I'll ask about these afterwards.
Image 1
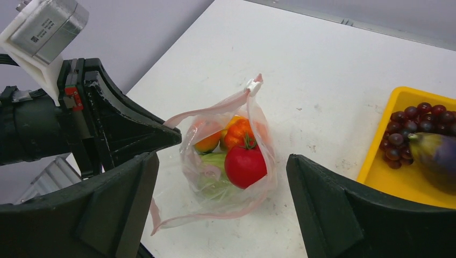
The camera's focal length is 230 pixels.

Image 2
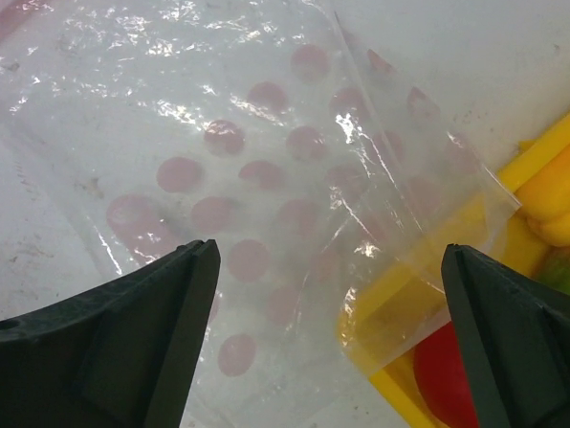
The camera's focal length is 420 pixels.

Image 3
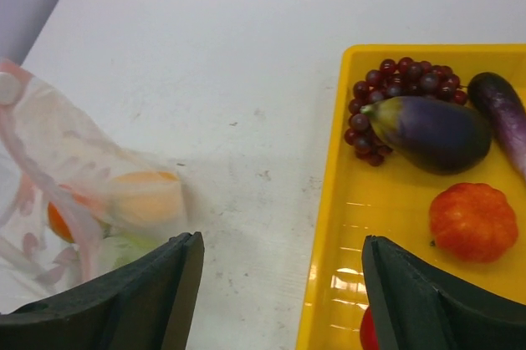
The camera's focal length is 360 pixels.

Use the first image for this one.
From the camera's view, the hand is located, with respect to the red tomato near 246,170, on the left.
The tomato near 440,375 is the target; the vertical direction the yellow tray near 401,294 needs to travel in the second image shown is down.
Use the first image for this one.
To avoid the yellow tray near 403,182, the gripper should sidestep left.
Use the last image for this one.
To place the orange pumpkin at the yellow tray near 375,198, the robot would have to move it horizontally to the left in the image.
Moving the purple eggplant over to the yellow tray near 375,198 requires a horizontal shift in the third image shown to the left.
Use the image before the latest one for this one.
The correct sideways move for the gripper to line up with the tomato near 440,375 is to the right.
